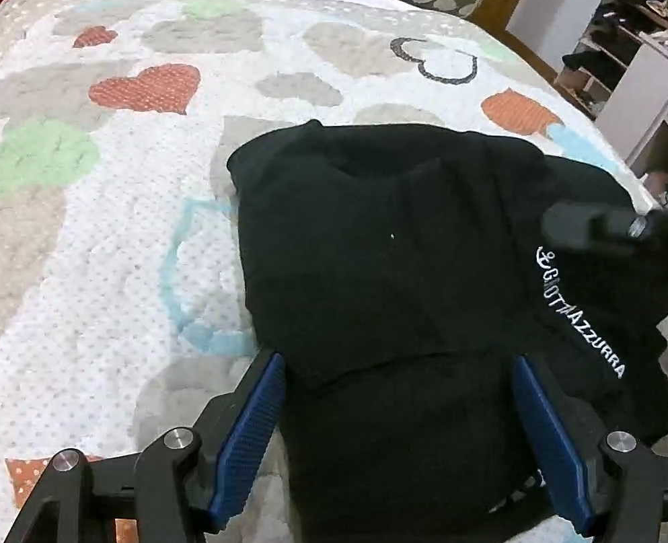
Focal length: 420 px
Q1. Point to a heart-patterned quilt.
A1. (67, 196)

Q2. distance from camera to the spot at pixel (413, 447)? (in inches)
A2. 4.4 inches.

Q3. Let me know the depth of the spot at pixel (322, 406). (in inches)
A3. 4.8 inches.

